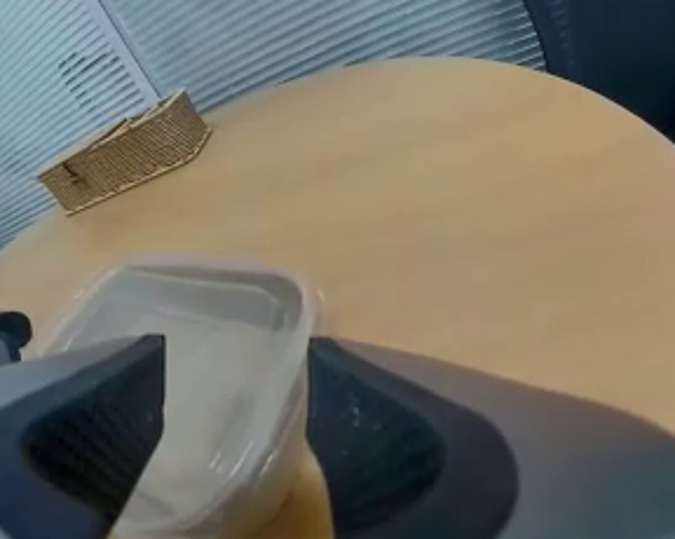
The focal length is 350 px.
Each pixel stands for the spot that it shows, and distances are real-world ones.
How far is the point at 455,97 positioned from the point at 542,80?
0.083m

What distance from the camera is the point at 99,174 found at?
1.558 ft

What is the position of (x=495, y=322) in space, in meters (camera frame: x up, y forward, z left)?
(-0.026, 0.173, -0.073)

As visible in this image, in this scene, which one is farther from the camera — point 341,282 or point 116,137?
point 116,137

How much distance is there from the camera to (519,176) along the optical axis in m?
0.228

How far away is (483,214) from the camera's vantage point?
219mm

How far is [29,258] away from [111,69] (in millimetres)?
477

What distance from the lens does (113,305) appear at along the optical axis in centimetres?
20.3

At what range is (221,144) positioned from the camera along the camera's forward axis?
0.486 meters

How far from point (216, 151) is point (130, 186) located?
17.0 centimetres

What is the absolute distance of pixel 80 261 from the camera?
0.372 metres

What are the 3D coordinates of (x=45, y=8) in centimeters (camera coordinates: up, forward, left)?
(56.4, 46.7, 64.2)

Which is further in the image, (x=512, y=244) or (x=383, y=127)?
(x=383, y=127)

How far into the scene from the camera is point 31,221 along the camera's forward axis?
94.0 centimetres

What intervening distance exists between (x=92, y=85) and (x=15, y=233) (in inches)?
31.17

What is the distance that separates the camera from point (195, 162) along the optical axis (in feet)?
1.554

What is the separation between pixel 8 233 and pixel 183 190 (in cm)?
118.8

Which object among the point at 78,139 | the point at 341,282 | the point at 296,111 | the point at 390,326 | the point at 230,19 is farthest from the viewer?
the point at 78,139

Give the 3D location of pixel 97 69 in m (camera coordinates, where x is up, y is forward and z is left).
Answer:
(0.443, 0.596, 0.543)

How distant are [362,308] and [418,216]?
0.075 meters

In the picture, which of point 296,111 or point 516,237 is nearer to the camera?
point 516,237

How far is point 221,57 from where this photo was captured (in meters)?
0.617

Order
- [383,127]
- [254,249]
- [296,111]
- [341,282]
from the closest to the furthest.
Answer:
[341,282]
[254,249]
[383,127]
[296,111]
